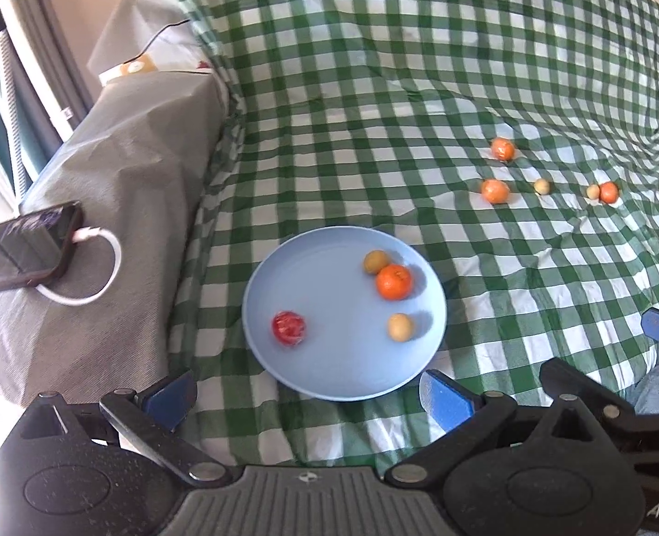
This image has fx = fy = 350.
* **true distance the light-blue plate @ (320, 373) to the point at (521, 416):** 23.8 cm.
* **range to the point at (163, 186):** 32.9 cm.
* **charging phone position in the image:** (15, 253)
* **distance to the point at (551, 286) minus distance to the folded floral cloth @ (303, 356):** Not found.
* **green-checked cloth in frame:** Yes.
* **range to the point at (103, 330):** 21.2 cm.
